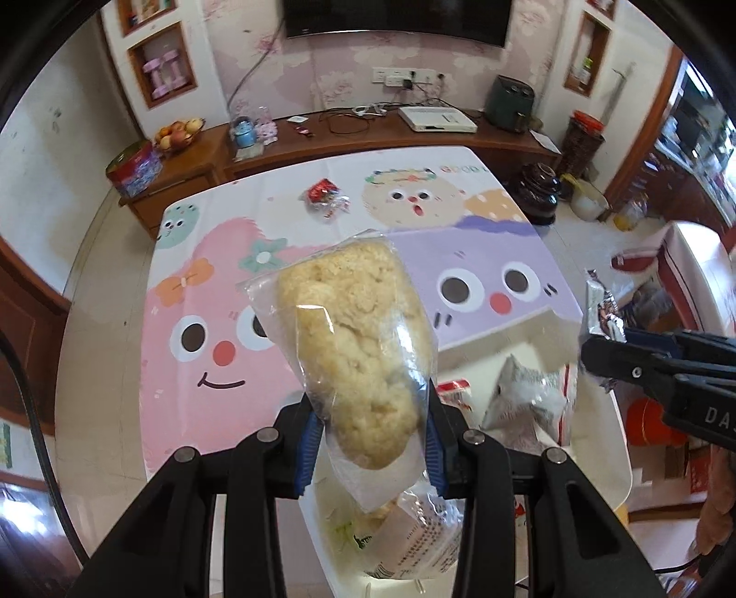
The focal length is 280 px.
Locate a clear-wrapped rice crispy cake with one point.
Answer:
(354, 349)

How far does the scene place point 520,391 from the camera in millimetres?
246

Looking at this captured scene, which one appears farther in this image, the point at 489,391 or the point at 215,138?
the point at 215,138

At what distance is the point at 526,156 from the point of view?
1.164 metres

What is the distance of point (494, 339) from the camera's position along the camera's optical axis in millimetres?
259

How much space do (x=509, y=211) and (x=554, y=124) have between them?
157.2 cm

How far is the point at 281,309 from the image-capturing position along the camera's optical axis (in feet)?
0.288

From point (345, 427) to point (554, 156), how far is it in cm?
175.8

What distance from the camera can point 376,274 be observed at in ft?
0.337

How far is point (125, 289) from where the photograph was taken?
1.159m

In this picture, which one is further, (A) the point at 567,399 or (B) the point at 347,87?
(B) the point at 347,87

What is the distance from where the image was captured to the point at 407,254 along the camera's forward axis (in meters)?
0.387

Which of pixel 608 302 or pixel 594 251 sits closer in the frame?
pixel 608 302

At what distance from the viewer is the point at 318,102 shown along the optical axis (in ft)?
3.780

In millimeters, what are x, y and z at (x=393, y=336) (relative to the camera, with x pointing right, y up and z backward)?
(10, -9, -99)

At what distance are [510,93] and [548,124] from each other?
48.7 centimetres

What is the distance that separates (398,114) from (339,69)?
38.9 centimetres

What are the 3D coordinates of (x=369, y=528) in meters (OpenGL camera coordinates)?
(0.003, -0.192, -0.198)
